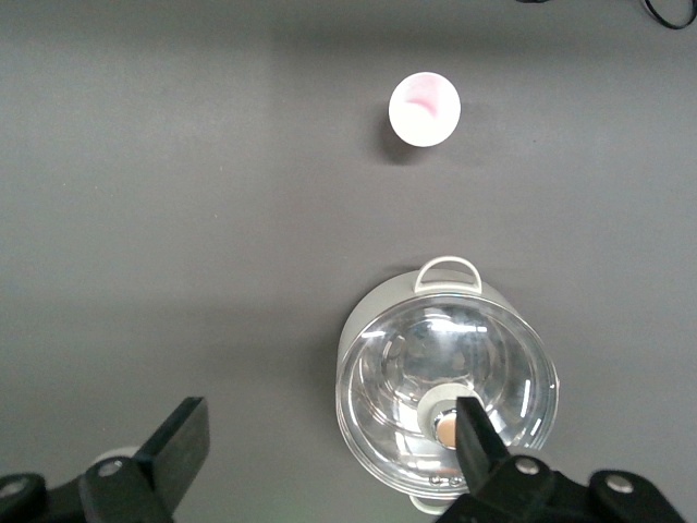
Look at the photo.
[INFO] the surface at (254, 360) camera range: 59 cm
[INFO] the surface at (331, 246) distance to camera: 56 cm
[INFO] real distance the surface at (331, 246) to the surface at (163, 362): 29 cm
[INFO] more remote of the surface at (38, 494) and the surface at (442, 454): the surface at (442, 454)
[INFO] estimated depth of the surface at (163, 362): 60 cm
